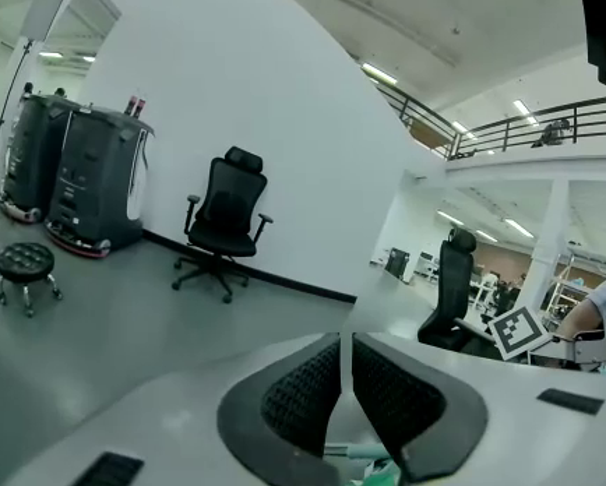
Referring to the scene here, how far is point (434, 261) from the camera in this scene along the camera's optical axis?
610.2 centimetres

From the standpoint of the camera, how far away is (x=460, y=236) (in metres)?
1.11

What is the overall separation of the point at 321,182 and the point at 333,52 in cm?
141.0

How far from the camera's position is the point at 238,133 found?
183.3 centimetres

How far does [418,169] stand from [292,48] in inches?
128.32

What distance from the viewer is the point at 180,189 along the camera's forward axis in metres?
1.90

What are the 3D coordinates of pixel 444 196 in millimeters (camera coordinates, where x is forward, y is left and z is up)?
(4855, -3827, 1274)

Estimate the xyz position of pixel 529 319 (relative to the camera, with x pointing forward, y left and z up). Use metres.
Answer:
(0.166, -0.277, -0.103)

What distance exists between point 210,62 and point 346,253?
2.38m

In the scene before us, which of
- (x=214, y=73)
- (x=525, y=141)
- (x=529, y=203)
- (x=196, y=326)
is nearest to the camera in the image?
(x=196, y=326)

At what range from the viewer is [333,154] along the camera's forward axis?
1.99 meters

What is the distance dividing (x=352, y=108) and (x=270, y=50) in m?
1.01

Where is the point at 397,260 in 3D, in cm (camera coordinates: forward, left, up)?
(513.6, -243.9, -47.9)

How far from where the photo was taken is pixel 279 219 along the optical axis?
6.891 feet

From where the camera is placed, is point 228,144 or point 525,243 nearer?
point 228,144

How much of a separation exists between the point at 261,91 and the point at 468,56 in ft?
18.56

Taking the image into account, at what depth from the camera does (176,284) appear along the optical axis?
1.49m

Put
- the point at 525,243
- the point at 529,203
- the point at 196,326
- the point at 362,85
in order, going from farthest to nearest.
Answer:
the point at 525,243, the point at 529,203, the point at 362,85, the point at 196,326

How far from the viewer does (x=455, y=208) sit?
5291 mm

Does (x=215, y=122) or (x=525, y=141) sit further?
(x=525, y=141)

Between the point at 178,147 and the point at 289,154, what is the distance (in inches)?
41.76

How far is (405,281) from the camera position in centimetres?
532.6

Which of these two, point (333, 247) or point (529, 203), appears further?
point (529, 203)
